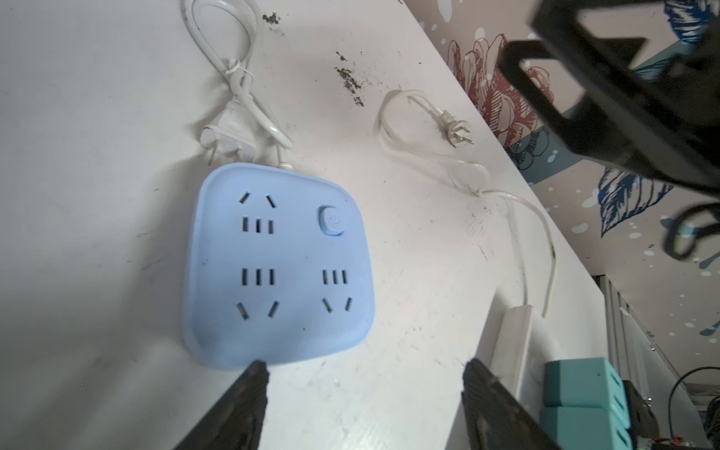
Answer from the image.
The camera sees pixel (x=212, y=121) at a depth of 17.4 cm.
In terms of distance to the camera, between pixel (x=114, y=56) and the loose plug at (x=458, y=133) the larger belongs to the loose plug at (x=458, y=133).
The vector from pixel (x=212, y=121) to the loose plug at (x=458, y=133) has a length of 29.6 cm.
